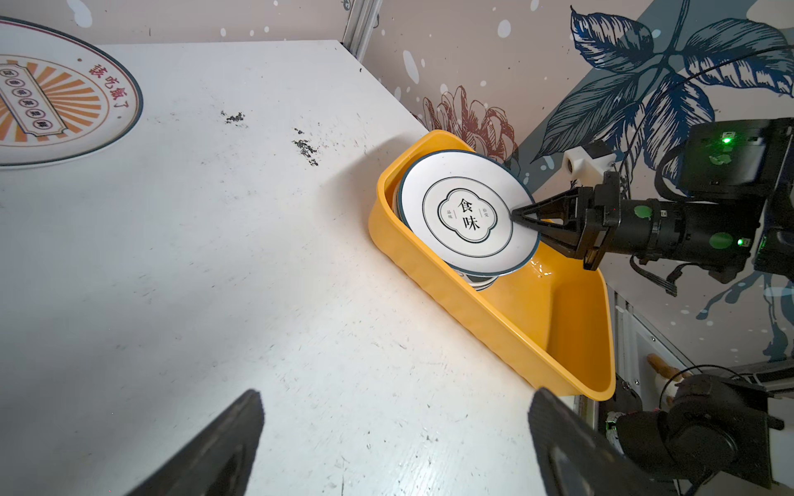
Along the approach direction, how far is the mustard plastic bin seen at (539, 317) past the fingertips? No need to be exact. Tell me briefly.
Estimated 27 centimeters.
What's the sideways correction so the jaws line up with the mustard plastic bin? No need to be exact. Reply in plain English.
23 centimeters to the right to line up with the mustard plastic bin.
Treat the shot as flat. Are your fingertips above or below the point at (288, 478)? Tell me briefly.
In the shot, the fingertips are above the point at (288, 478).
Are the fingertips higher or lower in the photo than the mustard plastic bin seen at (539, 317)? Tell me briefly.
The fingertips are lower in the photo.
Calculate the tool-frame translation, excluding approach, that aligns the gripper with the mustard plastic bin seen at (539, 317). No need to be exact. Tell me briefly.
Shift 23 centimeters to the right and 20 centimeters down.
